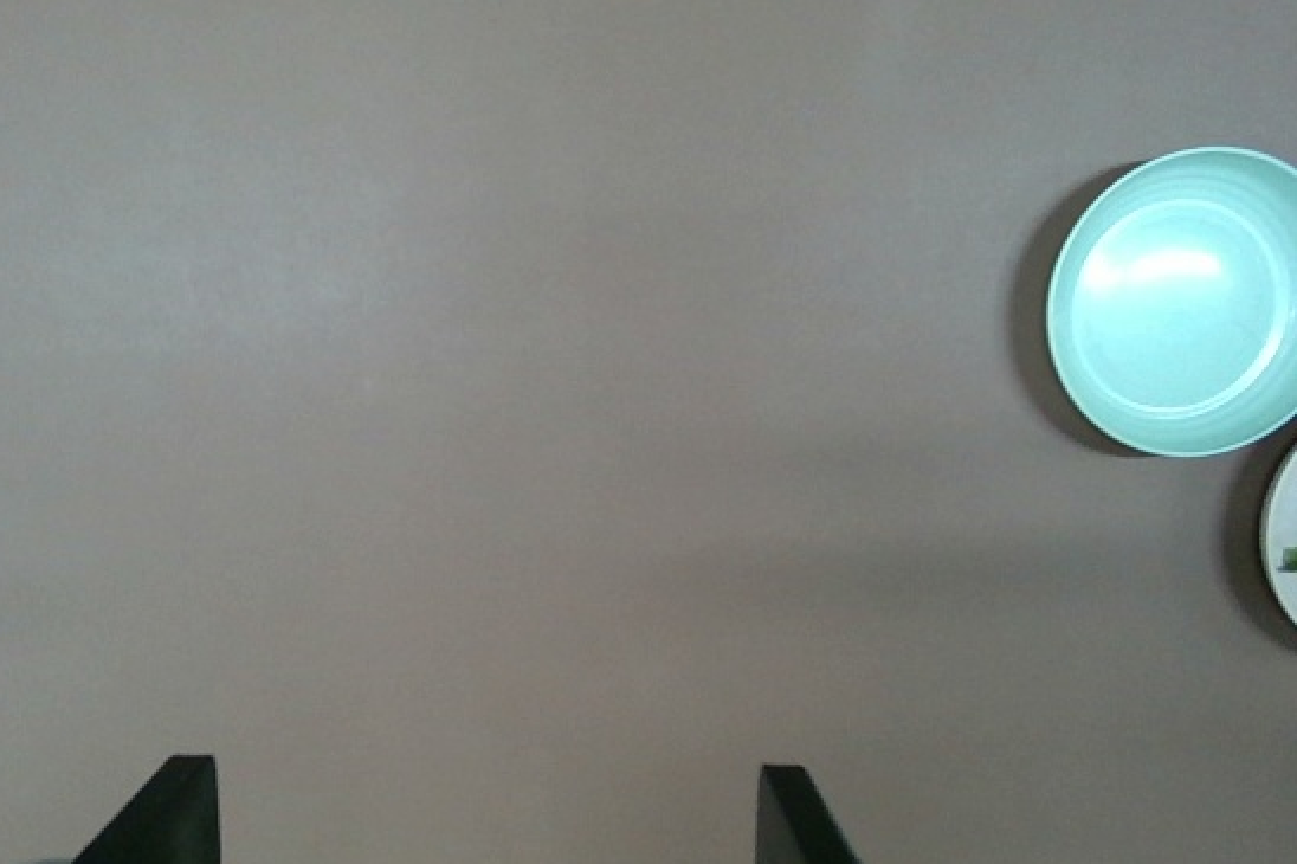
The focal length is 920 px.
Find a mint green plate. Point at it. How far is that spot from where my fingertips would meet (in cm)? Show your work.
Where the fingertips would meet: at (489, 809), depth: about 16.4 cm
Mint green plate: at (1172, 304), depth: about 60.5 cm
Forward = object depth - fingertip depth = 60.5 - 16.4 = 44.1 cm
Right of the fingertips: about 42.7 cm
Down from the fingertips: about -16.8 cm
Total distance = sqrt(forward^2 + right^2 + down^2) = sqrt(44.1^2 + 42.7^2 + (-16.8)^2) = 63.6 cm
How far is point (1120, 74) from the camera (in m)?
0.595
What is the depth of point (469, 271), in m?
0.613
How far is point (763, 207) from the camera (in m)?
0.607
